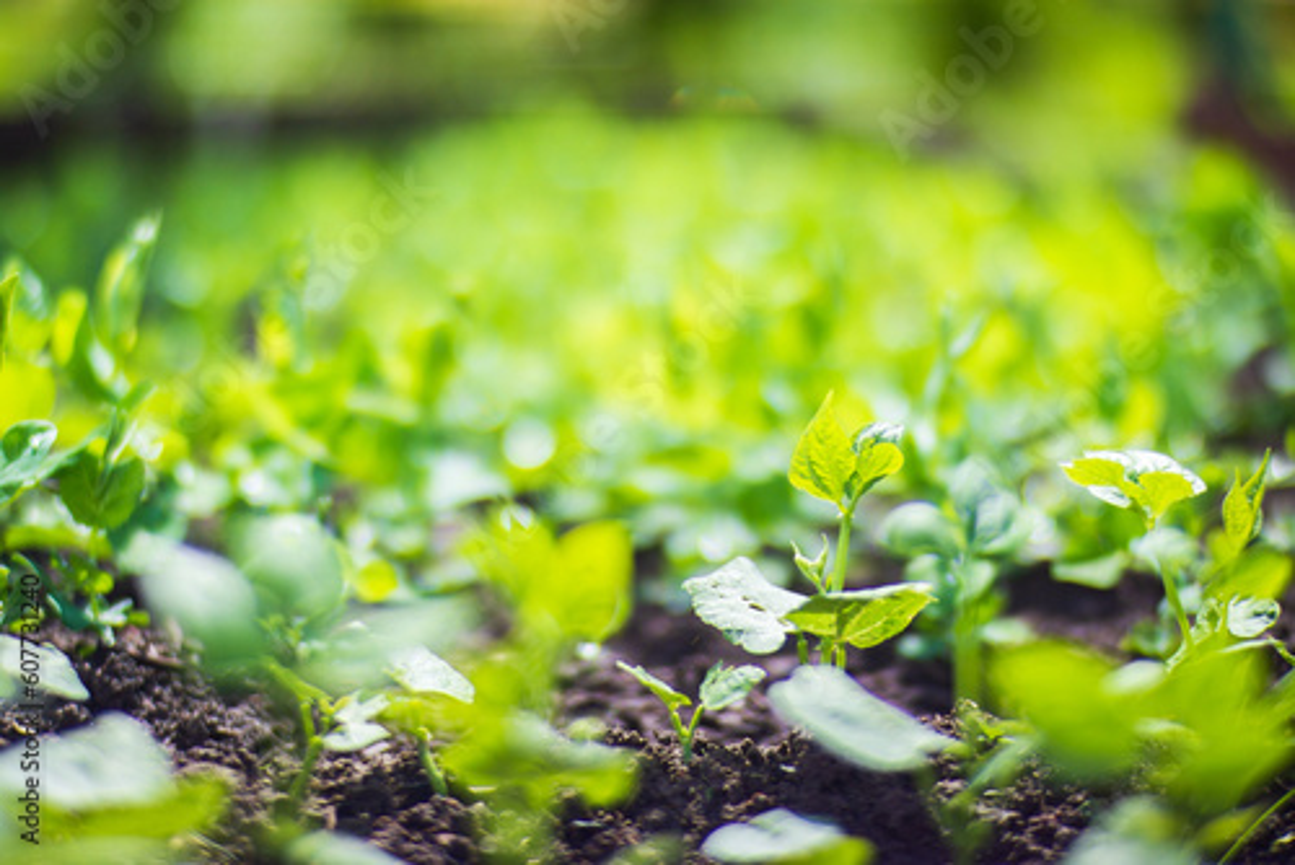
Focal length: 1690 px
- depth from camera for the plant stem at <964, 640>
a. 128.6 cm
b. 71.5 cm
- b.
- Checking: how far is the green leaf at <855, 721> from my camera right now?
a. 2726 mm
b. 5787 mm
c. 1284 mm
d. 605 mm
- d.
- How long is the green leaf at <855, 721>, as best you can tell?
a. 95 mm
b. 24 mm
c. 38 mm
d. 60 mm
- d.
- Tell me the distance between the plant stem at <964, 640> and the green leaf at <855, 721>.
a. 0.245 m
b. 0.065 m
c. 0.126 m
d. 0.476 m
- c.
